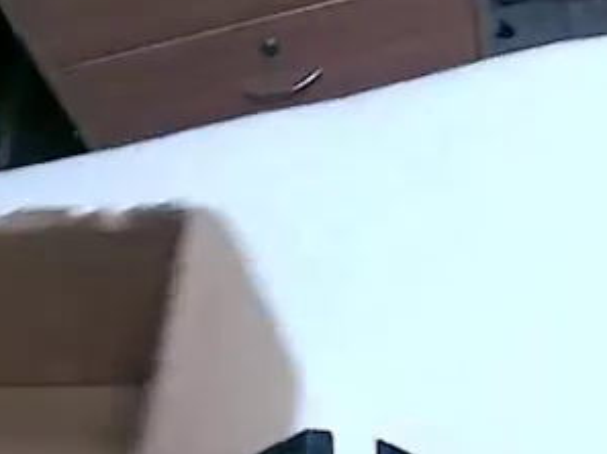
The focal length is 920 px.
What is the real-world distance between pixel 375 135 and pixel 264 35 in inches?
36.03

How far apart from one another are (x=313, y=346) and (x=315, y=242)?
2.8 cm

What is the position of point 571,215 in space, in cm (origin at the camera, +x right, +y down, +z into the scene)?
(5.7, -0.3, 19.3)

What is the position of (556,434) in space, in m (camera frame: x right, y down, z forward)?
(0.046, 0.038, 0.162)

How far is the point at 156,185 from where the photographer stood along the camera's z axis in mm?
231

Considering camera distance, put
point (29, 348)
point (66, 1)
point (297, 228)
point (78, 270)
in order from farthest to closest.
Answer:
point (66, 1), point (297, 228), point (29, 348), point (78, 270)

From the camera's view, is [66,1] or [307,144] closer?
[307,144]

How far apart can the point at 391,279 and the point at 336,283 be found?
1.2cm

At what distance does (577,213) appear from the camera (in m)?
0.19

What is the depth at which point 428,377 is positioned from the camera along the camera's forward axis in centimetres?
17.7

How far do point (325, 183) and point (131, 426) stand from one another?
2.82 inches

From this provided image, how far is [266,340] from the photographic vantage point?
16.6 centimetres

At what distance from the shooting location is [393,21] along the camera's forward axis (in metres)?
1.10

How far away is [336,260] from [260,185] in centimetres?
3.1

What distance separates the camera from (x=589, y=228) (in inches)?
7.47

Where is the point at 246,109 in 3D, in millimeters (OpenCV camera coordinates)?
(-71, -147, 1199)

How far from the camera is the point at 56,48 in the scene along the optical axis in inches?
44.14

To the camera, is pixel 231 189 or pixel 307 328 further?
pixel 231 189

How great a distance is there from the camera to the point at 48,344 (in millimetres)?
185

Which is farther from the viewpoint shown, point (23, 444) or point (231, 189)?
point (231, 189)

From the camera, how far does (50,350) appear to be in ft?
0.61

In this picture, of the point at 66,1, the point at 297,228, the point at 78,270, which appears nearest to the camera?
the point at 78,270

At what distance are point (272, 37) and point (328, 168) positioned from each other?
3.022ft
